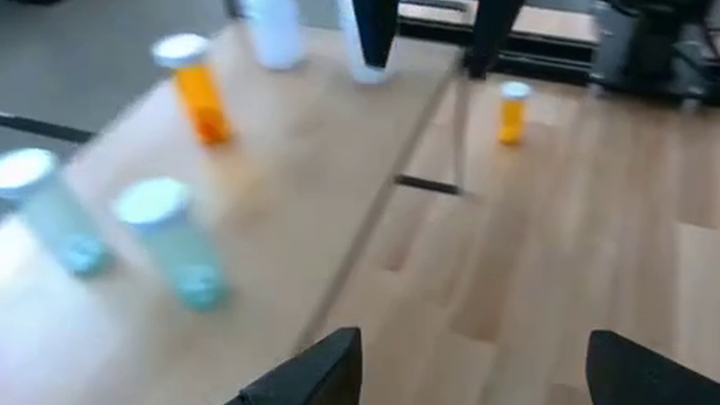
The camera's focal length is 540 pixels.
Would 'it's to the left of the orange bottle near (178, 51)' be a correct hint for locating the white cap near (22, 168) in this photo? Yes
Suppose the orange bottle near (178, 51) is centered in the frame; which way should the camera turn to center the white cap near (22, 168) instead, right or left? Left
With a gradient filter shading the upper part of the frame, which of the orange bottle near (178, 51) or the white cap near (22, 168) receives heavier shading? The orange bottle
